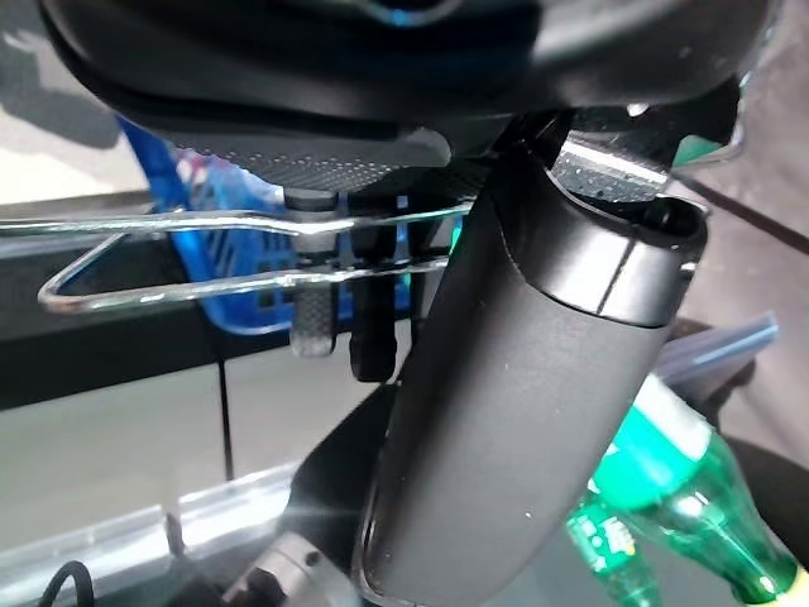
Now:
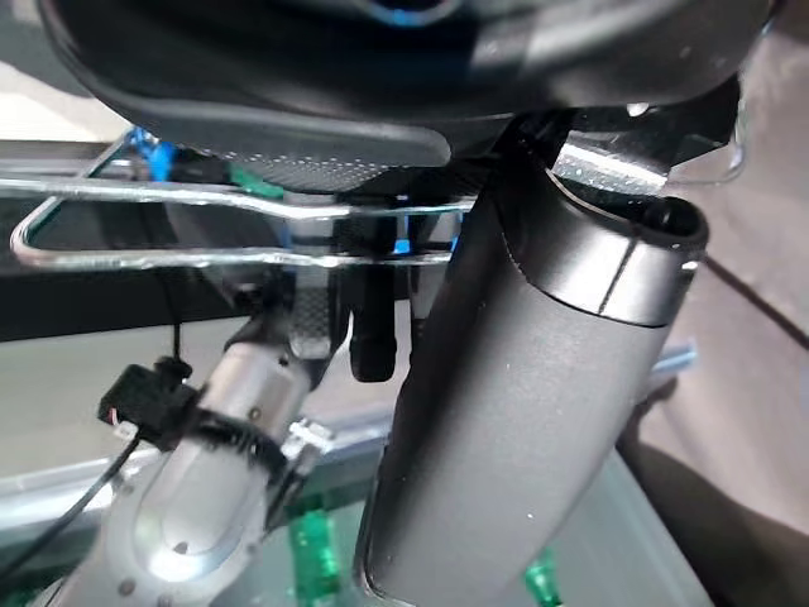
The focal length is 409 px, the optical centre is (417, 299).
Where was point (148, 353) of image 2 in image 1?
[197, 394]
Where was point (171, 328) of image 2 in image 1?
[215, 366]
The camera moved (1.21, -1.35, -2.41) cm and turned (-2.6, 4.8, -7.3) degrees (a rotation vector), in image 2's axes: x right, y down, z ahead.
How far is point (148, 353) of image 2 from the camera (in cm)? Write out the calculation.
Match in image 1: (197, 394)
Lens distortion: small
Without the rotation = (197, 394) rotated by (2.6, -4.8, 7.3) degrees = (143, 347)
Parallax in y = 347 - 353 = -6 px, too small to triangulate
Depth: about 62.1 cm
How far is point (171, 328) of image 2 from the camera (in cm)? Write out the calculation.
Match in image 1: (215, 366)
Lens distortion: small
Without the rotation = (215, 366) rotated by (2.6, -4.8, 7.3) degrees = (166, 320)
Parallax in y = 320 - 328 = -8 px, too small to triangulate
Depth: about 66.2 cm
